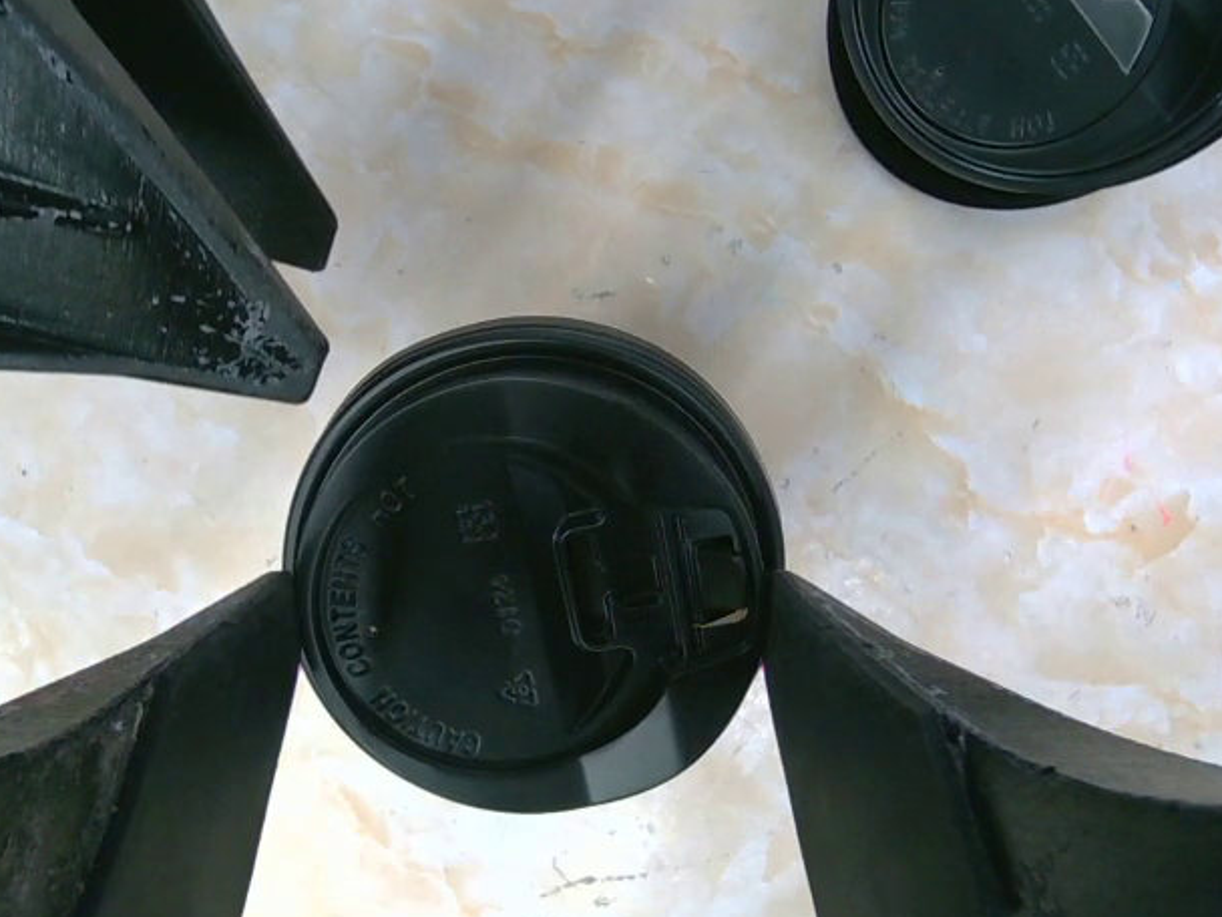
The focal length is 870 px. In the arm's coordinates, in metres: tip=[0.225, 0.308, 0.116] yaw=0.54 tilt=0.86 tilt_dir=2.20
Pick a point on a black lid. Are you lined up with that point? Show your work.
Black lid: at (537, 537)
Spot straight below the gripper: (530, 588)
Gap right in the image ≈ 0.002 m
Gap up in the image ≈ 0.009 m
Image right, in the arm's axes = (cos(yaw), sin(yaw)) = (cos(0.54), sin(0.54)) = (0.858, 0.514)
Image up, in the arm's axes = (-sin(yaw), cos(yaw)) = (-0.514, 0.858)
Move = gap right · image right + gap up · image up = 0.002 · (0.858, 0.514) + 0.009 · (-0.514, 0.858) = (-0.003, 0.009) m
New position = tip + move = (0.225, 0.308) + (-0.003, 0.009) = (0.222, 0.317) m
Length of the move = √((-0.003)² + 0.009²) = 0.009 m
Lined up (within 0.02 m)? 0.009 < 0.02, so yes
